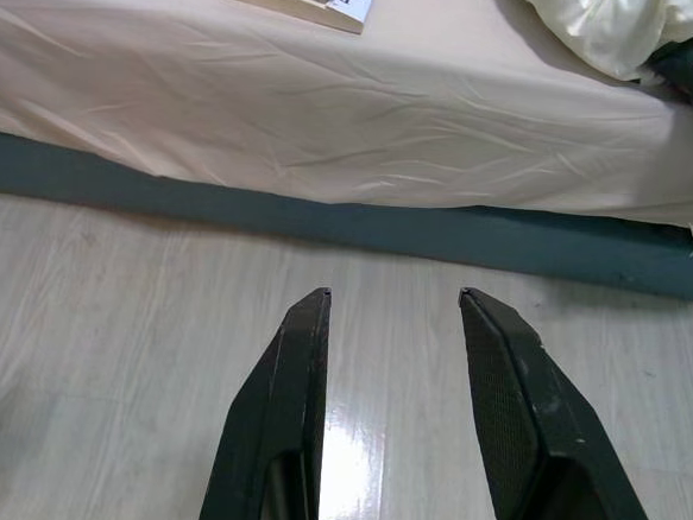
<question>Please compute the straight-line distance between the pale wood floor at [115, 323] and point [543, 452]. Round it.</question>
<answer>30 inches.</answer>
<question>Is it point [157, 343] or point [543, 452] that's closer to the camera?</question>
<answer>Point [543, 452].</answer>
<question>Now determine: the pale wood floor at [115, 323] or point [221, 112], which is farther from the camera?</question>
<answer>The pale wood floor at [115, 323].</answer>
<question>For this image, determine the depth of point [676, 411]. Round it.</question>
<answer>31 inches.</answer>
